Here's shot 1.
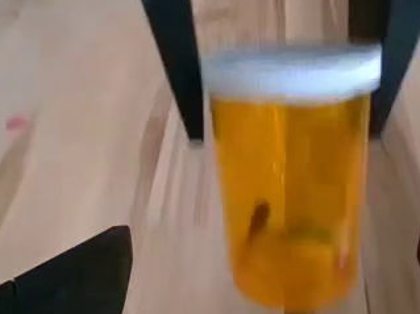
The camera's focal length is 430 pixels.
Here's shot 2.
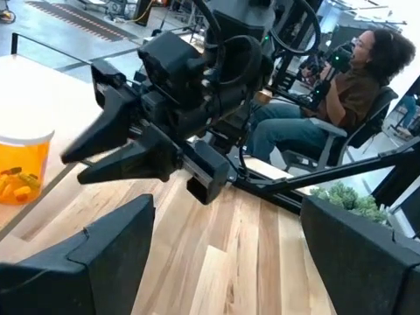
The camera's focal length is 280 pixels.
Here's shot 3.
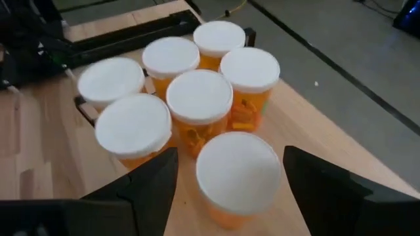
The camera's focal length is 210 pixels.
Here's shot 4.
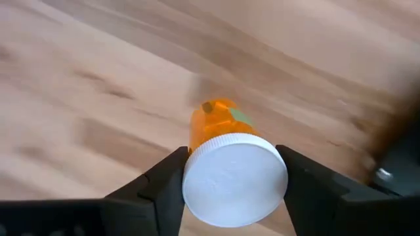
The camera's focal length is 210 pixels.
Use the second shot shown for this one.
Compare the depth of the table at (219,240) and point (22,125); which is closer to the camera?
point (22,125)
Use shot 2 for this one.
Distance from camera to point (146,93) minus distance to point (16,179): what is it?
60 millimetres
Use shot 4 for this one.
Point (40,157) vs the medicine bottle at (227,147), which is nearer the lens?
the medicine bottle at (227,147)
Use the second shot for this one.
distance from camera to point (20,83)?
370 millimetres
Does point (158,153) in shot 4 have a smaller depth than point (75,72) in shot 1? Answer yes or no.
yes
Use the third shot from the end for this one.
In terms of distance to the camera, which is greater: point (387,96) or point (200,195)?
point (387,96)
